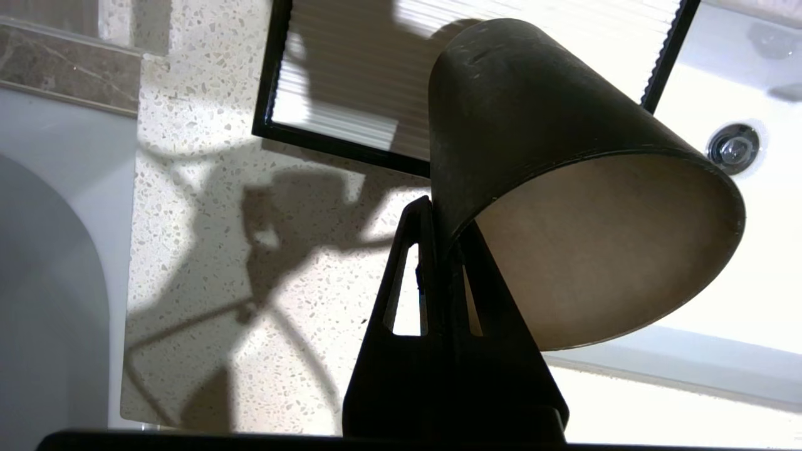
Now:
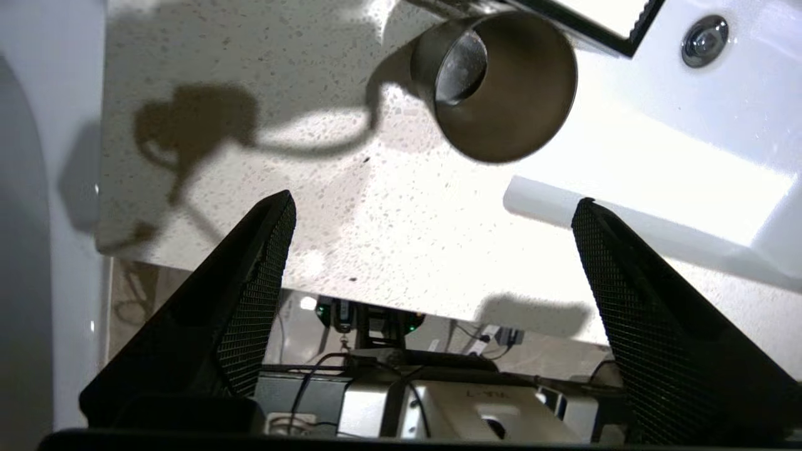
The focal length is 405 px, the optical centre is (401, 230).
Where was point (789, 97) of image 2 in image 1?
out of view
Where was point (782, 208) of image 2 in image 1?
out of view
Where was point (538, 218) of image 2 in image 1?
[564, 357]
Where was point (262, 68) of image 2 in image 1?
[266, 243]
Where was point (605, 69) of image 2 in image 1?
hidden
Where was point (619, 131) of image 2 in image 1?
hidden
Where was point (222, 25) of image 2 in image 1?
[230, 213]
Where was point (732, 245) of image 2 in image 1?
out of view
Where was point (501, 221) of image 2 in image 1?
hidden
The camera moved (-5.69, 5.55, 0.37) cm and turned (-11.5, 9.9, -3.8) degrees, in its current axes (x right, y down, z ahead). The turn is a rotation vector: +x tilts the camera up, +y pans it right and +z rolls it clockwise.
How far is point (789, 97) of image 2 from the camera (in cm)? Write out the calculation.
Same point in image 1: out of view, so can't triangulate
Depth ≈ 51.8 cm
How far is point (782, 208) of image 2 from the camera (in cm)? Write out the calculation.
Same point in image 1: out of view, so can't triangulate
Depth ≈ 54.7 cm
